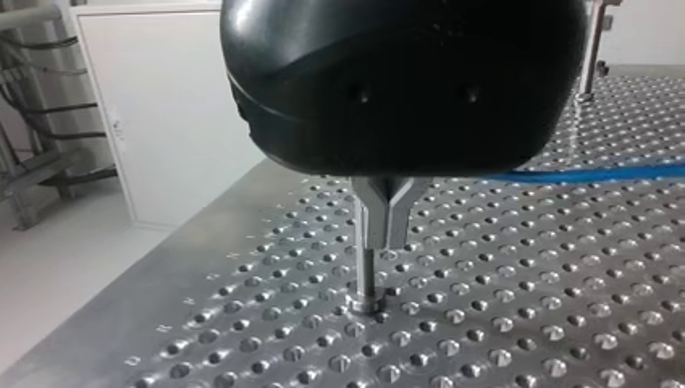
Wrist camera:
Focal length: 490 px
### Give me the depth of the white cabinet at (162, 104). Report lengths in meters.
roughly 1.451 meters

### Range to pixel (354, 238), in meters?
roughly 0.282 meters

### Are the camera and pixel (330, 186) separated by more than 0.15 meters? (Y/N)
Y

